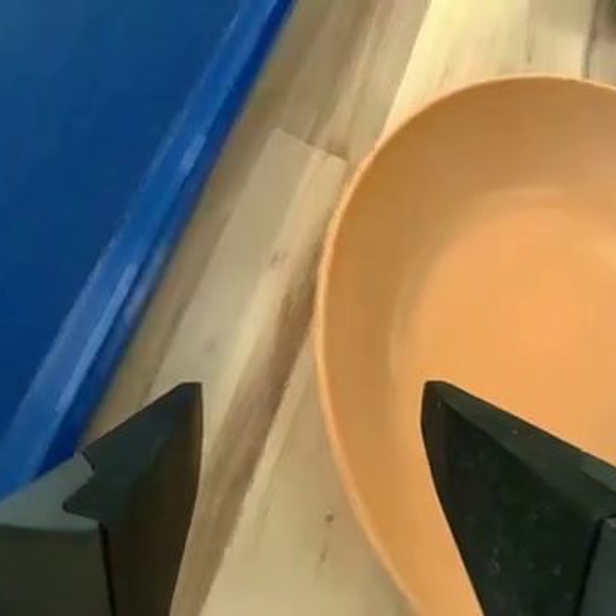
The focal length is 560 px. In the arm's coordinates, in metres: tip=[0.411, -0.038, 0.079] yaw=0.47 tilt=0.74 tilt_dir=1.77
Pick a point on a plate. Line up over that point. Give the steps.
Plate: at (567, 257)
Going straight down, the gripper lands at: (235, 459)
Gap right in the picture ≈ 0.154 m
Gap up in the picture ≈ 0.095 m
Picture right, in the arm's axes = (cos(yaw), sin(yaw)) = (cos(0.47), sin(0.47)) = (0.892, 0.453)
Picture up, in the arm's axes = (-sin(yaw), cos(yaw)) = (-0.453, 0.892)
Move = gap right × picture right + gap up × picture up = 0.154 × (0.892, 0.453) + 0.095 × (-0.453, 0.892) = (0.094, 0.155) m
Target = tip + move = (0.411, -0.038) + (0.094, 0.155) = (0.505, 0.117) m
Distance to move = √(0.094² + 0.155²) = 0.181 m
Lined up to begin with (within 0.02 m)? 0.181 ≥ 0.02, so no
